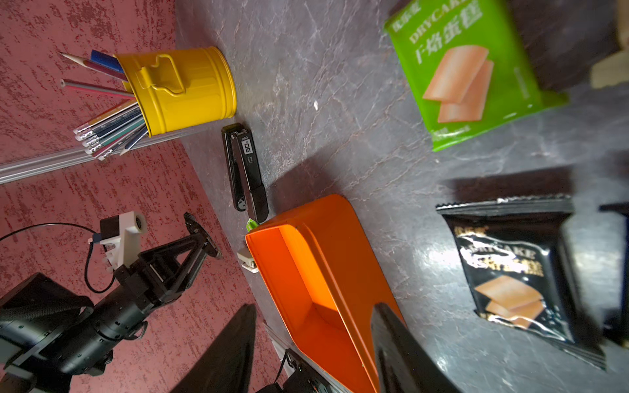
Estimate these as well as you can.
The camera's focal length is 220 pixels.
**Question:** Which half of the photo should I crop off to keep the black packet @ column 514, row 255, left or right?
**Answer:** Left.

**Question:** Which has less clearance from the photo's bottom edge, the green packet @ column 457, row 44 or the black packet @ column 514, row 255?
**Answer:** The black packet.

